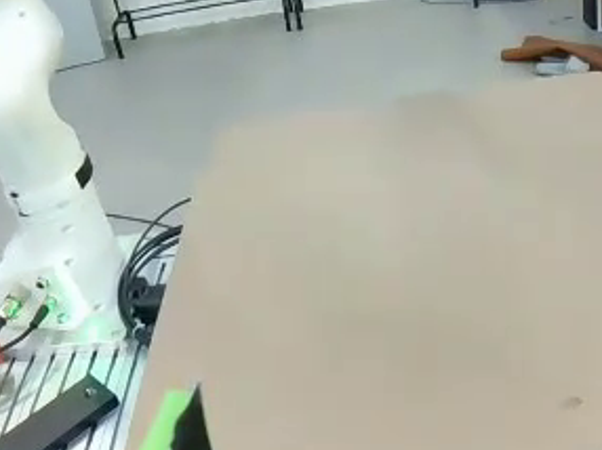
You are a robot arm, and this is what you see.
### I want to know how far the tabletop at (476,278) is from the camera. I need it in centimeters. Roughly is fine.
About 68 centimeters from the camera.

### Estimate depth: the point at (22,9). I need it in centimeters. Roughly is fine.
Estimated at 80 centimeters.

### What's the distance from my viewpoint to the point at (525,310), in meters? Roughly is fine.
Approximately 0.63 meters.

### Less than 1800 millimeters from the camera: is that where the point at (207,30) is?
No.

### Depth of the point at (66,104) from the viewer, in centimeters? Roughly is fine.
Somewhere near 372 centimeters.

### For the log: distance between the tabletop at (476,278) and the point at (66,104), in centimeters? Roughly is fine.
Around 340 centimeters, point to point.

